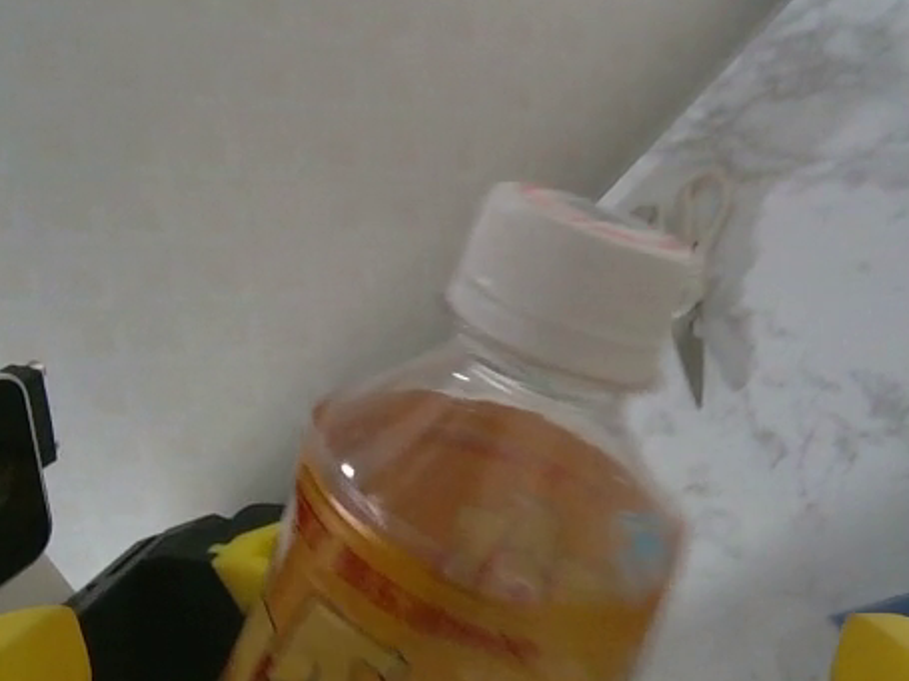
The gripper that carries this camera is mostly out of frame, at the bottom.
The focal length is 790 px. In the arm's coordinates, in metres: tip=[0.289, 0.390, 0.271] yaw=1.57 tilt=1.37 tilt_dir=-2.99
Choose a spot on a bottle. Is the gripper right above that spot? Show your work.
Bottle: at (456, 602)
Where the gripper would land: (462, 652)
Offset right in the image ≈ 0.002 m
Offset up in the image ≈ 0.004 m
Image right, in the arm's axes = (cos(yaw), sin(yaw)) = (cos(1.57), sin(1.57)) = (0.001, 1.000)
Image up, in the arm's axes = (-sin(yaw), cos(yaw)) = (-1.000, 0.001)
Move = offset right × image right + offset up × image up = 0.002 × (0.001, 1.000) + 0.004 × (-1.000, 0.001) = (-0.004, 0.002) m
Target = tip + move = (0.289, 0.390) + (-0.004, 0.002) = (0.285, 0.392) m
Length of the move = √((-0.004)² + 0.002²) = 0.004 m
Lined up (within 0.02 m)? 0.004 < 0.02, so yes
